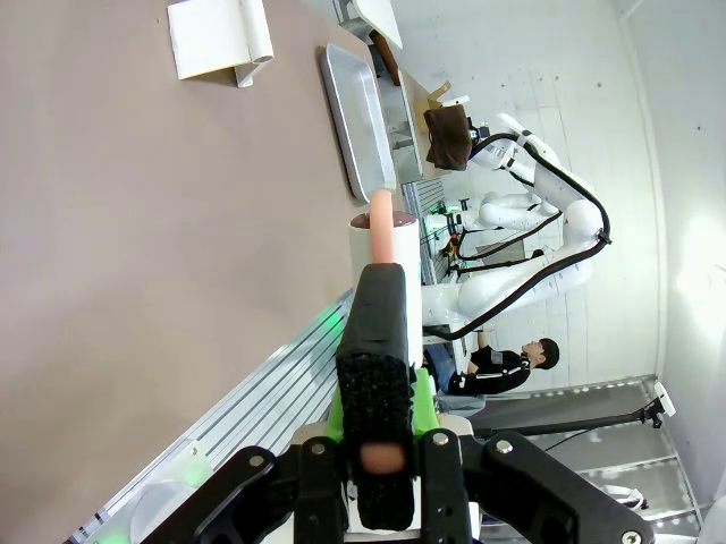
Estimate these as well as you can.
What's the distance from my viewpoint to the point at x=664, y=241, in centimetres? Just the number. 328.3
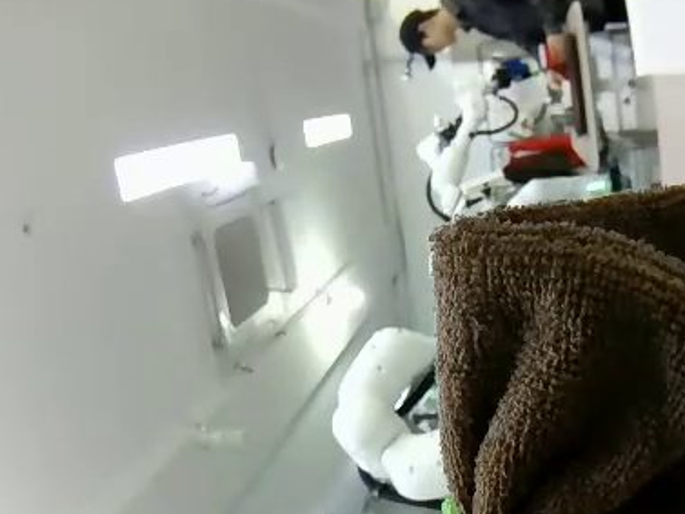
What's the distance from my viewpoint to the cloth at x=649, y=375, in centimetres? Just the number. 9.5
